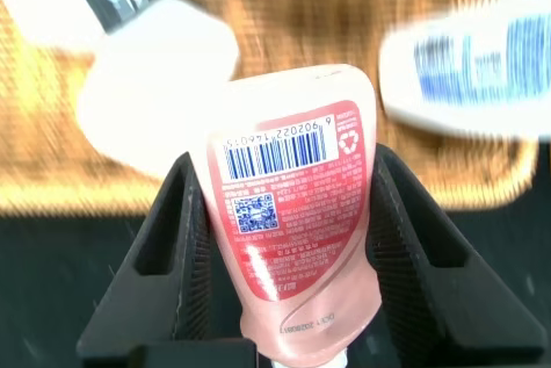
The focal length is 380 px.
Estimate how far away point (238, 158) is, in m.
0.096
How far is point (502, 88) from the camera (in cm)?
15.9
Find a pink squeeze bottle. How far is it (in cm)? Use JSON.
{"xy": [281, 153], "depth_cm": 9.6}
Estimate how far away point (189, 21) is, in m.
0.193
